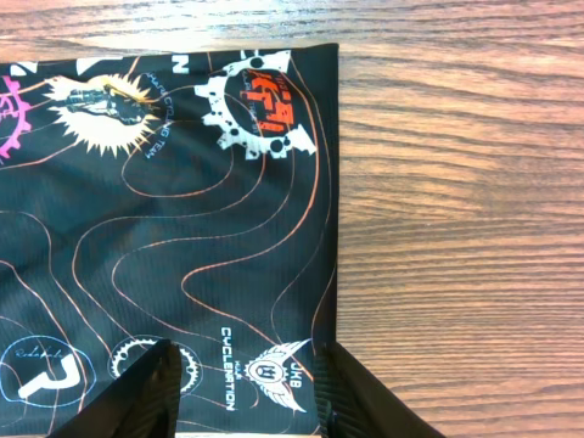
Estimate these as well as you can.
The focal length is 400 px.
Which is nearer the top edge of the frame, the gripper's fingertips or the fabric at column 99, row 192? the fabric at column 99, row 192
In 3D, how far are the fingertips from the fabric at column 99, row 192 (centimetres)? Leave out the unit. 10.7
